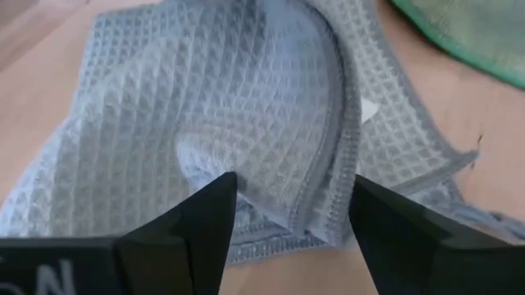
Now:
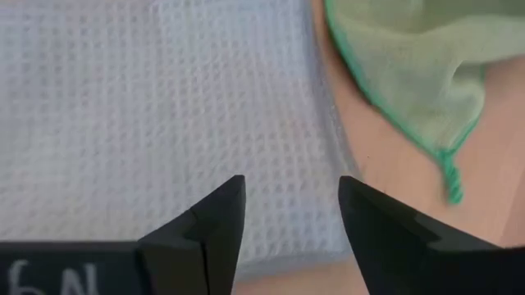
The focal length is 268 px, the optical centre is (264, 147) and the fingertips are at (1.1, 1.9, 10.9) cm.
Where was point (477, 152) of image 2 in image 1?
out of view
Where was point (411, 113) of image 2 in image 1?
[497, 52]
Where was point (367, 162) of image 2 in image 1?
[449, 110]
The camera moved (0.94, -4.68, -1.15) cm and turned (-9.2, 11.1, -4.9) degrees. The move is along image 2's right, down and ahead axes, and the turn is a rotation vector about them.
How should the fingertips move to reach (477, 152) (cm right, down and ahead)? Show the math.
Match in image 1: out of view, so can't triangulate
Depth ~ 17.5 cm
Right of the camera ~ 14.2 cm
Down from the camera ~ 0.3 cm
From the fingertips = (right, down, depth) - fingertips = (14.2, 0.3, 17.5) - (1.1, 1.9, 10.9) = (13.1, -1.6, 6.6) cm
Would the fingertips close on that exact spot? no
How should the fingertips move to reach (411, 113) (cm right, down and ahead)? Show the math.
Match in image 1: (497, 52)
Lens distortion: small
Corrected for the turn = (497, 52) rotated by (9.2, -11.1, 4.9) degrees = (437, 35)
Disparity in y = 35 - 113 = -78 px
Pixels from centre = 35 - 147 = -112 px
Depth = (focal length * move down - pixels from centre * move ahead) / disparity = (268 * (-4.68) - (-112) * (-1.15)) / (-78) = (-1254.24 - 128.8) / (-78) = -1383.04 / (-78) = 17.7 cm
Right of the camera = (x - centre x) * depth / focal length = (411 - 264) * 17.7 / 268 = 9.7 cm
Down from the camera = (y - centre y) * depth / focal length = (113 - 147) * 17.7 / 268 = -2.2 cm
From the fingertips = (right, down, depth) - fingertips = (9.7, -2.2, 17.7) - (1.1, 1.9, 10.9) = (8.6, -4.1, 6.8) cm
Would the fingertips close on that exact spot? no
